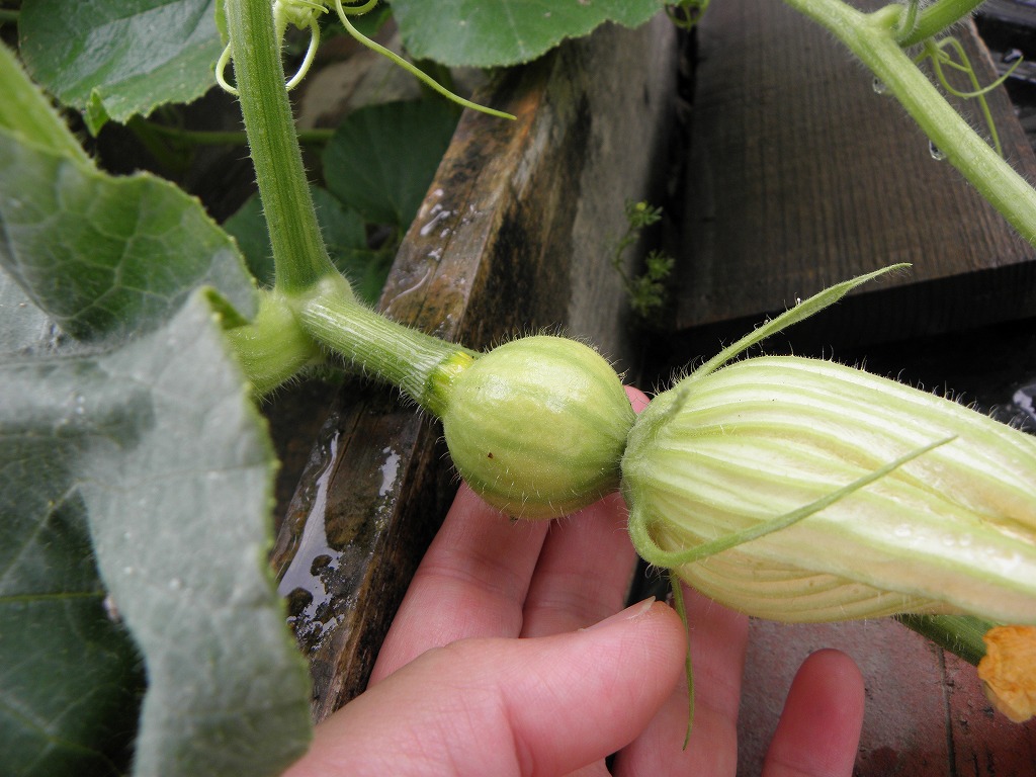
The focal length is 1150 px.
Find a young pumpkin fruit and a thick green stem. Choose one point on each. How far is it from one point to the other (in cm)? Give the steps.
Young pumpkin fruit: pixel (538, 426), depth ≈ 21.7 cm
Thick green stem: pixel (382, 346), depth ≈ 24.0 cm
Difference in the image plane ≈ 3.6 cm
Depth difference = 24.0 − 21.7 = 2.3 cm
Distance = √(difference in the image plane² + depth difference²) = √(3.6² + 2.3²) = 4.3 cm
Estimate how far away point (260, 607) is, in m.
0.16
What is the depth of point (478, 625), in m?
0.24
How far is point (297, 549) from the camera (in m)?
0.24
